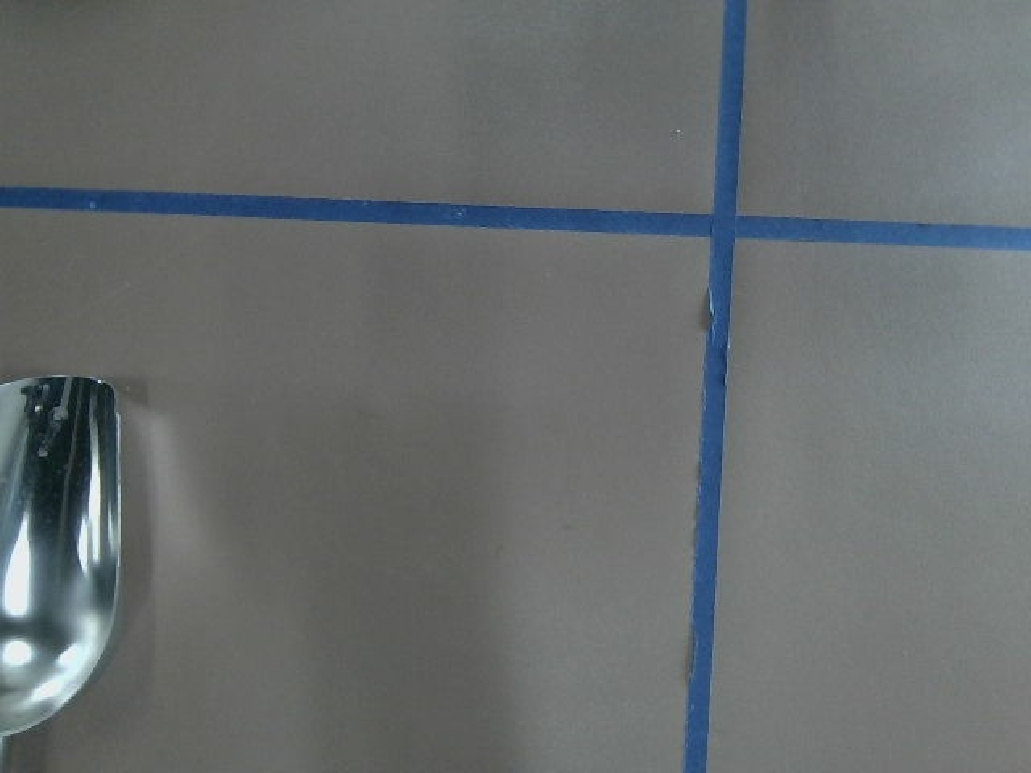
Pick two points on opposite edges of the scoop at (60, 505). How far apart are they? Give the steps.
Physical span ≈ 14.5 cm
Endpoints: (60, 377), (60, 707)
Span in pixels = 707 - 377 = 330 px
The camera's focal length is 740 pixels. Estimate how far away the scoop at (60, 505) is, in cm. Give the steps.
Depth = focal length · physical span / span in pixels = 740 · 14.5 / 330 = 32.5 cm
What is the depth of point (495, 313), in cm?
33.8
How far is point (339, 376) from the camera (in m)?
0.341
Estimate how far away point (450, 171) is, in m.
0.339
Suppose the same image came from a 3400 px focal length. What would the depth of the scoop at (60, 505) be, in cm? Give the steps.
Depth = focal length · physical span / span in pixels = 3400 · 14.5 / 330 = 149.4 cm
